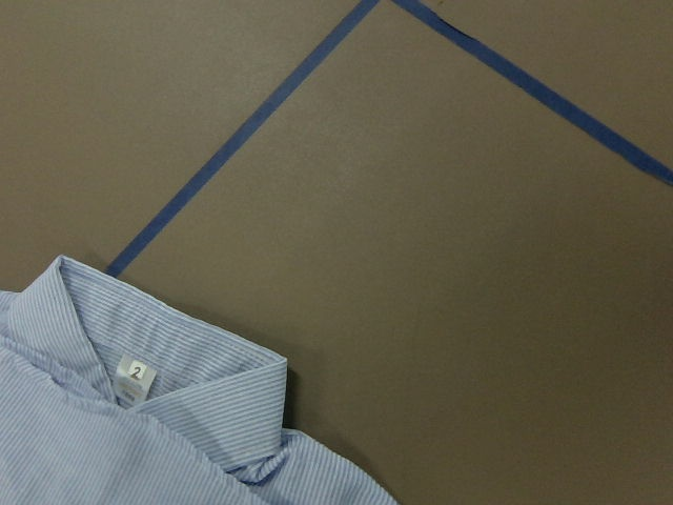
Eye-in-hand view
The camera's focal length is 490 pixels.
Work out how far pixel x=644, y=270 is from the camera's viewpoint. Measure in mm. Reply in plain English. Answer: Pixel x=644, y=270 sits 251 mm from the camera.
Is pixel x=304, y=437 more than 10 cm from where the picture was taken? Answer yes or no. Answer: Yes
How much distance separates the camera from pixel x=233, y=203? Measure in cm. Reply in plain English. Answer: Relative to the camera, pixel x=233, y=203 sits at a depth of 30.0 cm.
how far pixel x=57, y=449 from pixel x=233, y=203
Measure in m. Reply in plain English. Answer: The distance from pixel x=57, y=449 to pixel x=233, y=203 is 0.170 m.
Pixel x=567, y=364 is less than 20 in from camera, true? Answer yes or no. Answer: Yes
